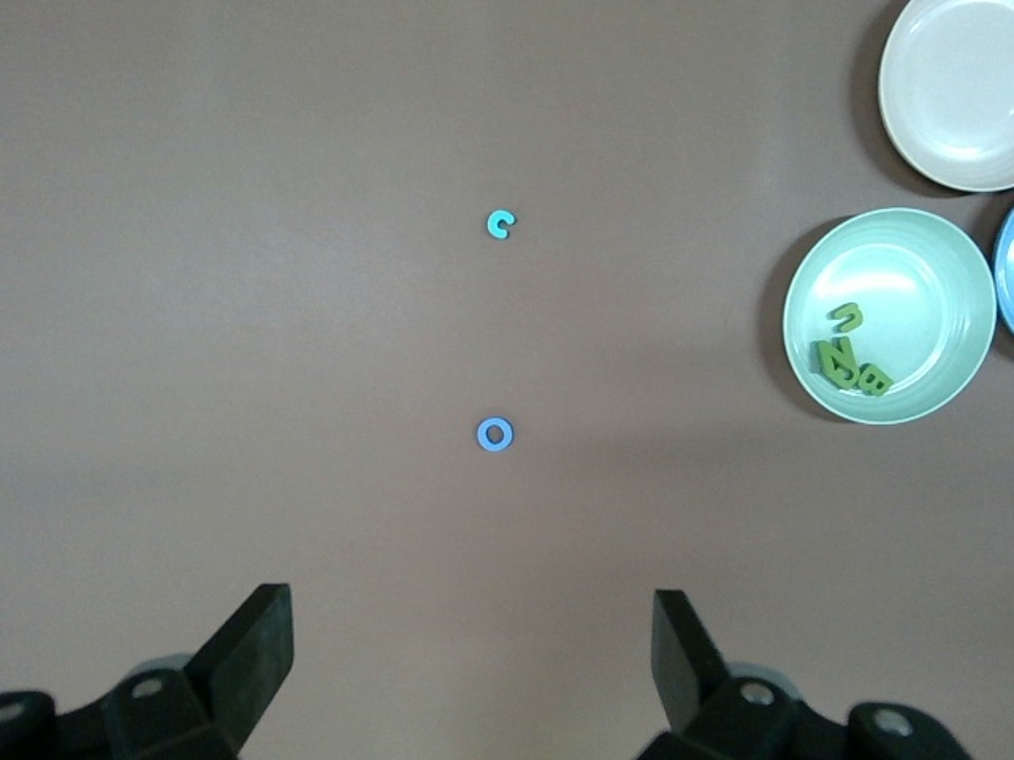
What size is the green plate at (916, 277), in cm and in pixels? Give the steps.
Real size ~ 19.8 cm
Opposite edges: (810, 395), (968, 237)
Size in pixels = sqrt((968 - 810)**2 + (395 - 237)**2) = 223 px
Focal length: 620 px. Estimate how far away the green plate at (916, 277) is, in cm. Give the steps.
Depth = focal length * real size / size in pixels = 620 * 19.8 / 223 = 55.0 cm
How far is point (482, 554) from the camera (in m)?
0.608
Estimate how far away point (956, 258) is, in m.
0.560
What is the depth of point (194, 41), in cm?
54.2
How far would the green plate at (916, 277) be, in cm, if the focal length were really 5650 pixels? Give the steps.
Depth = focal length * real size / size in pixels = 5650 * 19.8 / 223 = 501.7 cm
